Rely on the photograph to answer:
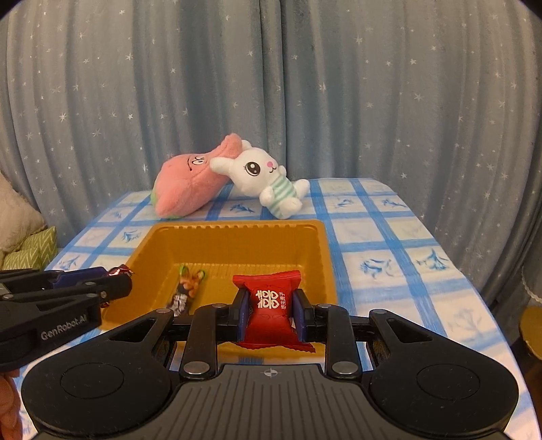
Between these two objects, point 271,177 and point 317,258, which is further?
point 271,177

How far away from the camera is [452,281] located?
317 mm

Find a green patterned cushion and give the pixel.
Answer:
(32, 253)

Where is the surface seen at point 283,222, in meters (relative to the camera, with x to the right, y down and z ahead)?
(0.019, -0.018, 0.366)

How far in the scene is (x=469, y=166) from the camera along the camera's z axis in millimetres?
711

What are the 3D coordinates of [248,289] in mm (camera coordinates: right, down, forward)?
(-12, 29, 131)

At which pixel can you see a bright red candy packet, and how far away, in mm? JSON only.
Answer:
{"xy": [271, 308], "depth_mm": 125}

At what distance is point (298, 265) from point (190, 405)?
34.3 cm

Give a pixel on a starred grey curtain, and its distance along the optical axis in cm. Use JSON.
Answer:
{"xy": [338, 84], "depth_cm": 59.7}

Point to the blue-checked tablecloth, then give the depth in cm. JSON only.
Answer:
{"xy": [389, 244], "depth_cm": 41.4}

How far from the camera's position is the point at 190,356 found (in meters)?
0.06

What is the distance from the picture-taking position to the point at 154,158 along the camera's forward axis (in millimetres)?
723

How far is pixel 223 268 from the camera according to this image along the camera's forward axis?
389mm

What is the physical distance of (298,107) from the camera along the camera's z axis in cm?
62.7

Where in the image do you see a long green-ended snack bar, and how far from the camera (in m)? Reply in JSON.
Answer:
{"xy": [188, 288], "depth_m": 0.324}

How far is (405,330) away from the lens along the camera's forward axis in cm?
7.3

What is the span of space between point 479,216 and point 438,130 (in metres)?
0.45

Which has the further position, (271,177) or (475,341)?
(271,177)

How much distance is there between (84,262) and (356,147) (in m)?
0.78

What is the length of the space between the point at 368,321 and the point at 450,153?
0.91 metres

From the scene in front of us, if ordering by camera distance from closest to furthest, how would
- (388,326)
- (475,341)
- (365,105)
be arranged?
(388,326), (475,341), (365,105)

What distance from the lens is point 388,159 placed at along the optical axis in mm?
714
